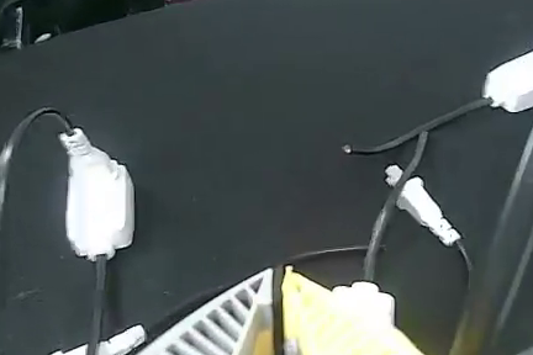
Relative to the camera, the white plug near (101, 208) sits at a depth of 30 cm.
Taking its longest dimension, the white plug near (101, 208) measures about 6 cm.
